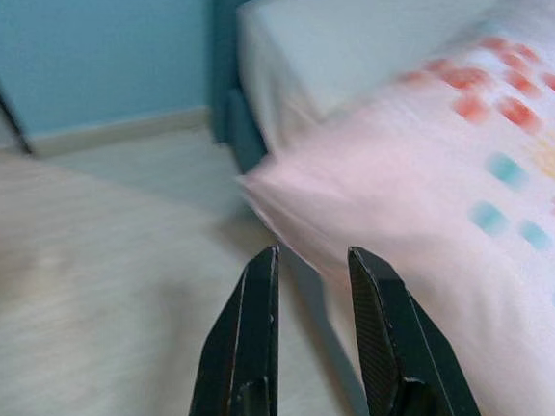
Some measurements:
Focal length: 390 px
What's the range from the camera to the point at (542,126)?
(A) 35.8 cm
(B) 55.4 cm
A
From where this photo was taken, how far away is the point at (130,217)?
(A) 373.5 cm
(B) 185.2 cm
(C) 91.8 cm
C
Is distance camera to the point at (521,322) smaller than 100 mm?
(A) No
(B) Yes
A
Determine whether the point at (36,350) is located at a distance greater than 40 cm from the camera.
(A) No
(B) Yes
B
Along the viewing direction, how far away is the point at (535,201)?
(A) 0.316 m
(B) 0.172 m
A
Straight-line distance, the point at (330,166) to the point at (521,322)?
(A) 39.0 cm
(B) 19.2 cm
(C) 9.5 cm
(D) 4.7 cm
B
